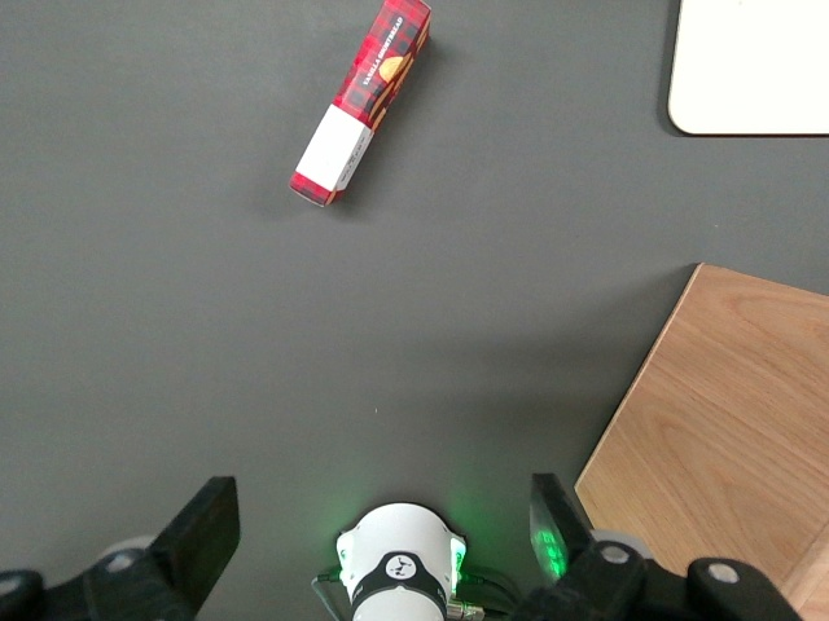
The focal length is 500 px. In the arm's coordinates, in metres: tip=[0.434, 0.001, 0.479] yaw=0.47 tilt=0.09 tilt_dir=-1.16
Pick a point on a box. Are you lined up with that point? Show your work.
Box: at (398, 32)
Going straight down, the gripper lands at: (407, 262)
Offset right in the picture ≈ -0.003 m
Offset up in the picture ≈ 0.230 m
Picture right, in the arm's axes = (cos(yaw), sin(yaw)) = (cos(0.47), sin(0.47)) = (0.892, 0.453)
Picture up, in the arm's axes = (-sin(yaw), cos(yaw)) = (-0.453, 0.892)
Move = offset right × picture right + offset up × picture up = -0.003 × (0.892, 0.453) + 0.230 × (-0.453, 0.892) = (-0.107, 0.204) m
Goal = tip + move = (0.434, 0.001) + (-0.107, 0.204) = (0.327, 0.205) m
Length of the move = √((-0.107)² + 0.204²) = 0.230 m
Lined up (within 0.02 m)? 0.230 ≥ 0.02, so no
